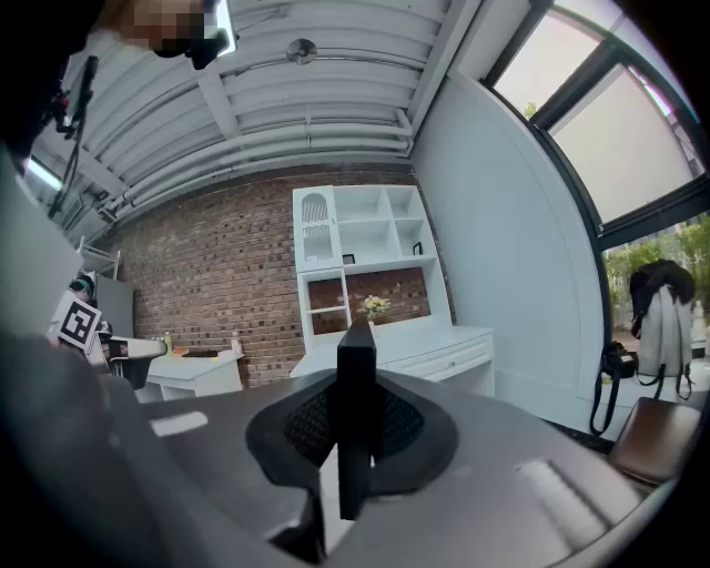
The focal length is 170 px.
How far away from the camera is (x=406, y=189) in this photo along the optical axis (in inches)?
49.04

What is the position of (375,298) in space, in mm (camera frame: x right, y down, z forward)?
(140, 106, 1168)

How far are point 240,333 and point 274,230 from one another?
3.023ft

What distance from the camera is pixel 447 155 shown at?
45.12 inches

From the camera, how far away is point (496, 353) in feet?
3.200

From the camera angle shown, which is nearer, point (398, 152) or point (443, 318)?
point (443, 318)

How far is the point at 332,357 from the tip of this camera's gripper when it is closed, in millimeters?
746

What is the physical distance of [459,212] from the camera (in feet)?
3.927

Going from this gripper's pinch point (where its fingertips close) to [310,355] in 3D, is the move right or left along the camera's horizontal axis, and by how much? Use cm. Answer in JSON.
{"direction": "left", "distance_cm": 24.9}

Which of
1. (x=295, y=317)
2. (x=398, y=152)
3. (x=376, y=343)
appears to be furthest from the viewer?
(x=398, y=152)

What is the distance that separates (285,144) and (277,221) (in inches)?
29.37

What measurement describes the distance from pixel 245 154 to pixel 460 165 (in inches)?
74.74

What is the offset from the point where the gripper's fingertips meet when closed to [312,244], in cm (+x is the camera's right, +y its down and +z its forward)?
(-27.9, -31.4, 95.9)

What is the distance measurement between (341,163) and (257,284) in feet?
4.881

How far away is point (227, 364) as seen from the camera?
0.915 metres

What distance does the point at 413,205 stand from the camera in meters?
1.300

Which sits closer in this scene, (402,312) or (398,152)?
(402,312)

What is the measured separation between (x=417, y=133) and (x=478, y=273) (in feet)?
5.441

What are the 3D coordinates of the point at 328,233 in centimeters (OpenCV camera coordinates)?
(-18.0, -33.9, 108.5)

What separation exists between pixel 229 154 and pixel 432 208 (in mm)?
2115

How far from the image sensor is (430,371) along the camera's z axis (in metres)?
0.653

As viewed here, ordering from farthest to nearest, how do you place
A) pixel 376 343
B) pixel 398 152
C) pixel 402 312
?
pixel 398 152, pixel 402 312, pixel 376 343

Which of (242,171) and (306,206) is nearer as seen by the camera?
(306,206)

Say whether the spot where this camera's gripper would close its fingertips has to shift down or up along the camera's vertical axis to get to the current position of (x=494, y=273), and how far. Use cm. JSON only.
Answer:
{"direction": "up", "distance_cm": 12.8}

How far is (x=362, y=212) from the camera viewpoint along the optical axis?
136.3cm

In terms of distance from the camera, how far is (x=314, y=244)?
1.067m

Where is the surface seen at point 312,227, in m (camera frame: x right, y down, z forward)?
(-0.290, -0.375, 1.064)
